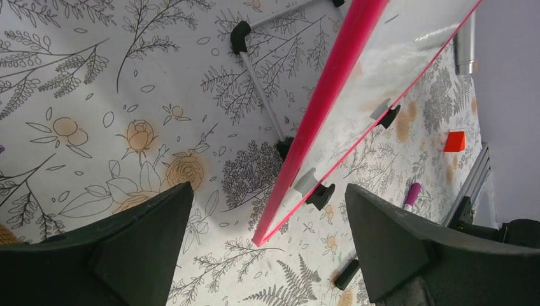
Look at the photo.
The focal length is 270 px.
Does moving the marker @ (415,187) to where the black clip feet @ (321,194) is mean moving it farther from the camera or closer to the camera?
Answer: closer
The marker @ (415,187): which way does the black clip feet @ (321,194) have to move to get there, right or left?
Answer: right
